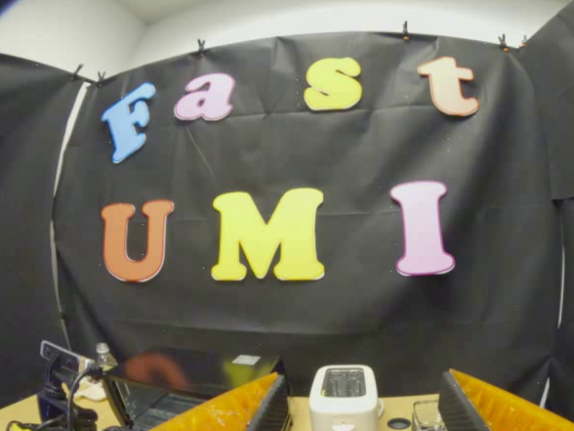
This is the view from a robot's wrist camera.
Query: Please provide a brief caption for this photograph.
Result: Colorful letters on a black backdrop
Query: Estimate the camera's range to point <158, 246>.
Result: 98.2cm
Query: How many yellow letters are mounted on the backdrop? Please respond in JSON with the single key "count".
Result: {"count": 2}
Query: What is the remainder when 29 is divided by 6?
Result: The remainder is 5.
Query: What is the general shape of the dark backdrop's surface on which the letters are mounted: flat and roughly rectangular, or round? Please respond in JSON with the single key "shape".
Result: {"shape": "roughly rectangular"}
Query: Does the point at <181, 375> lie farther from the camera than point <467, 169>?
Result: No
